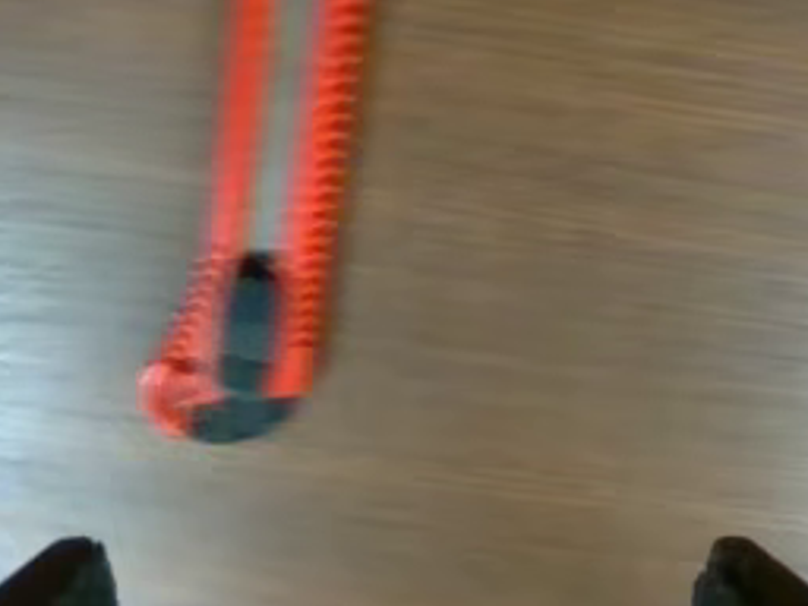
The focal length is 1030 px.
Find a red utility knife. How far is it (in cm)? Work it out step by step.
Position in the image: (228, 377)
Endpoints: (222, 104), (352, 131)
Size in pixels = sqrt((352 - 222)**2 + (131 - 104)**2) = 133 px
True size ~ 2.7 cm
Distance from the camera = focal length * true size / size in pixels = 1030 * 2.7 / 133 = 20.9 cm
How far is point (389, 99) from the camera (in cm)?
21.2
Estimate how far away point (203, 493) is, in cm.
26.4
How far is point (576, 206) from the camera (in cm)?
21.9
